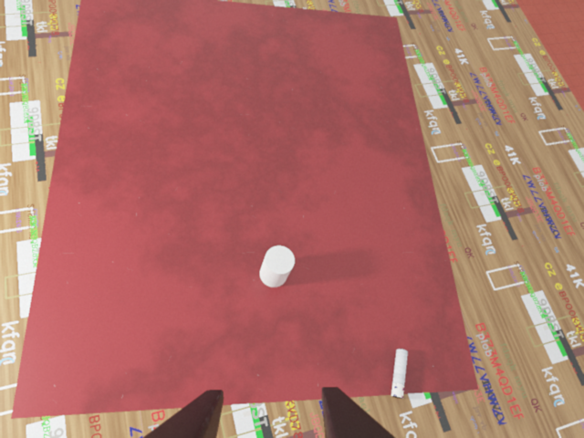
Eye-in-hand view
Operator: Roughly how far is the cylinder seen at [276, 265] from pixel [338, 302] in the actual scene? [inches] No need to be exact. Spell it out.
Robot: Three inches
Operator: How distant is pixel [163, 91] from the battery seen at [399, 373]? [inches] No need to be exact. Spell it out.
Robot: Sixteen inches
Operator: Tell me how much more distant pixel [495, 306] is than the cylinder seen at [276, 265]. [inches] No need to be exact. Spell it out.
Robot: Three inches
Operator: What distance is the battery seen at [399, 373] from the camera at? [inches] No need to be exact. Spell it out.
Robot: Seventeen inches
Operator: Figure out whether pixel [94, 231] or pixel [91, 78] is nearer the camera.
Robot: Pixel [94, 231]
Operator: How far away does pixel [19, 327] sit from the point where this was shot? [inches] No need to be exact. Spell it out.
Robot: Sixteen inches
Operator: Give me the depth of pixel [338, 302]. [inches] No need to be exact. Spell it out.
Robot: Nineteen inches
